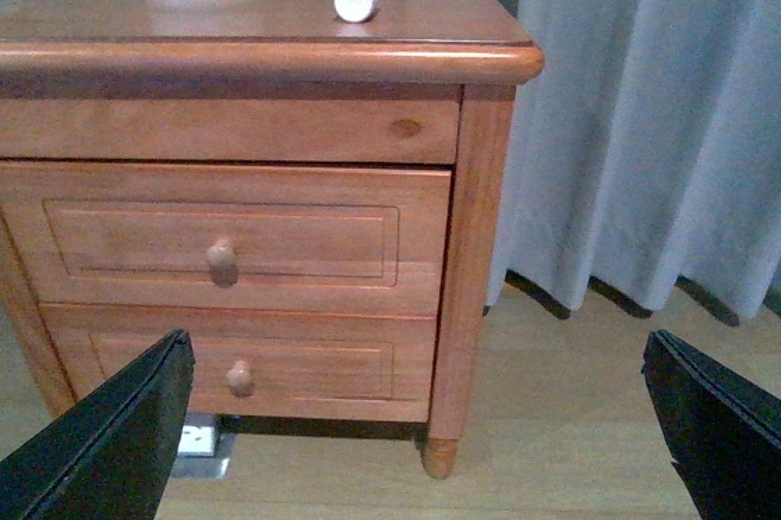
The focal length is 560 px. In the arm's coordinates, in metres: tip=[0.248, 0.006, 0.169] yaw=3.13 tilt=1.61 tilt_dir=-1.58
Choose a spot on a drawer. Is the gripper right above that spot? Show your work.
Drawer: at (221, 237)
Spot straight below the gripper: below the picture
Gap right in the picture: about -0.139 m
Gap up in the picture: about 0.330 m
Picture right, in the arm's axes = (cos(yaw), sin(yaw)) = (cos(3.13), sin(3.13)) = (-1.000, 0.012)
Picture up, in the arm's axes = (-sin(yaw), cos(yaw)) = (-0.012, -1.000)
Move = gap right * picture right + gap up * picture up = -0.139 * (-1.000, 0.012) + 0.330 * (-0.012, -1.000) = (0.135, -0.332) m
New position = tip + move = (0.248, 0.006) + (0.135, -0.332) = (0.383, -0.326) m
Length of the move = sqrt(0.135^2 + (-0.332)^2) = 0.358 m
Lined up (within 0.02 m)? 0.358 >= 0.02, so no
